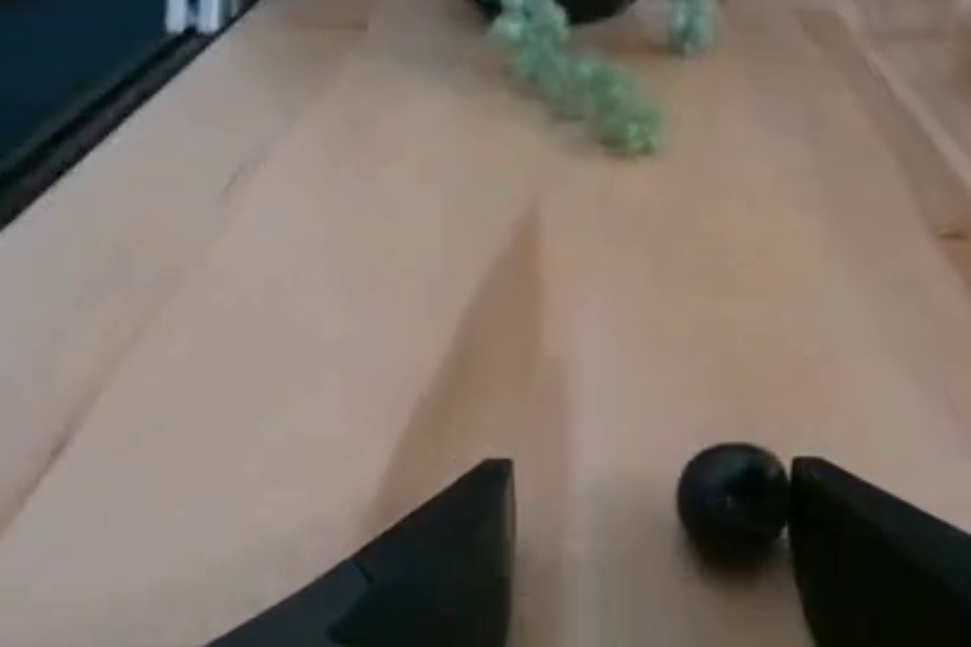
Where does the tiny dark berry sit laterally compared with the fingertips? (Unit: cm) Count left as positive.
-0.8
